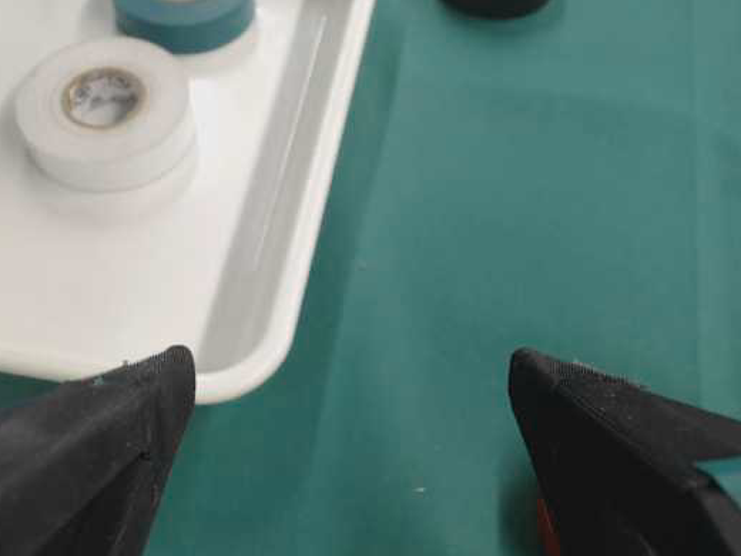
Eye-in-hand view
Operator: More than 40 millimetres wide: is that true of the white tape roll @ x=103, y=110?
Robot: yep
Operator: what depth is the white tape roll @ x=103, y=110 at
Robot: 40.8 centimetres
